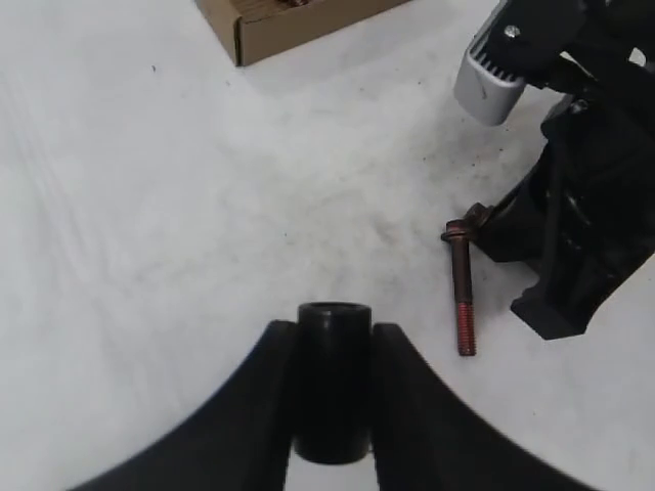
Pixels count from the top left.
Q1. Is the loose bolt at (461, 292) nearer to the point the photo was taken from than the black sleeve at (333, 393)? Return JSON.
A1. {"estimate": false}

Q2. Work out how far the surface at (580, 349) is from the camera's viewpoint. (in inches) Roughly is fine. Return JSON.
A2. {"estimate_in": 11}

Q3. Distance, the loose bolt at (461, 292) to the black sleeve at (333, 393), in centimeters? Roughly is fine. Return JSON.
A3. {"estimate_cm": 18}

